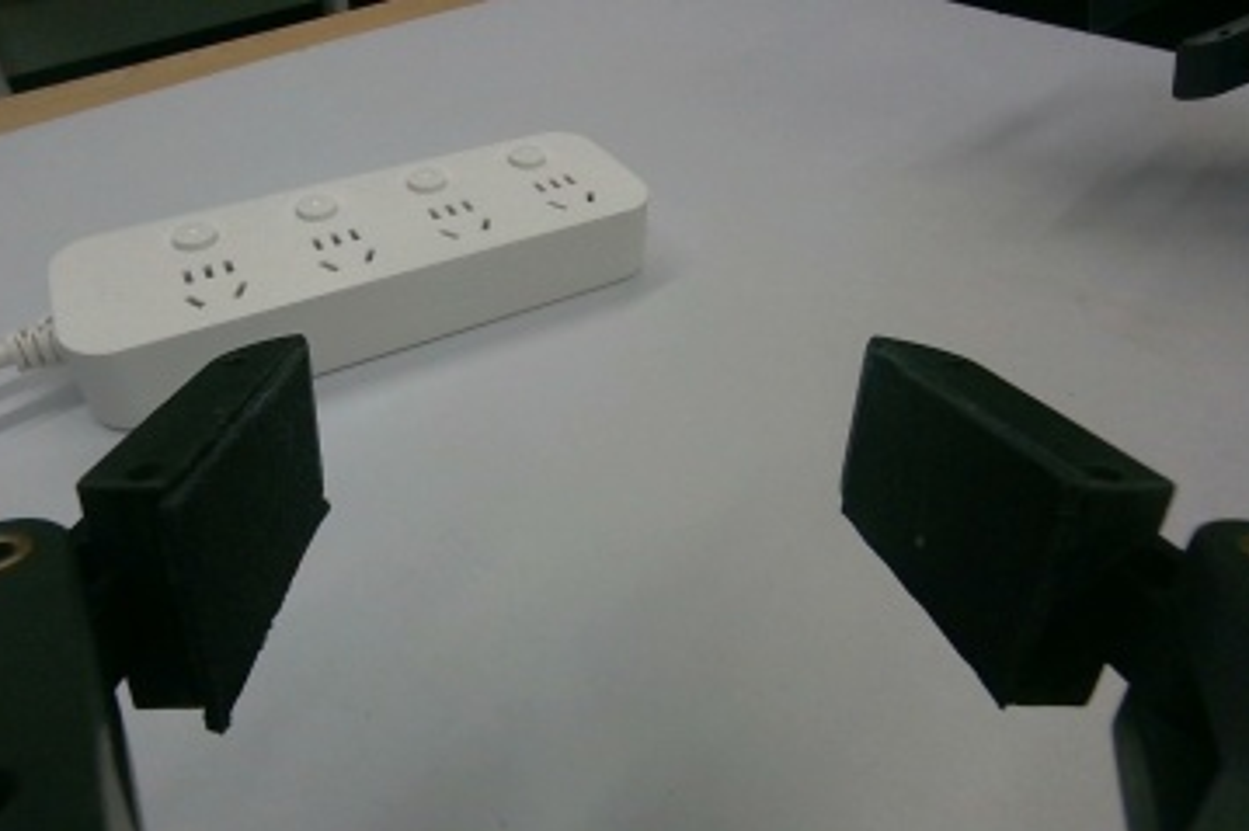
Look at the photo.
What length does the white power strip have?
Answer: approx. 201 mm
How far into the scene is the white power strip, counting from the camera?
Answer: approx. 243 mm
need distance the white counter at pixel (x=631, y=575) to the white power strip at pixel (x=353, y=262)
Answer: approx. 132 mm
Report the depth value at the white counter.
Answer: approx. 200 mm
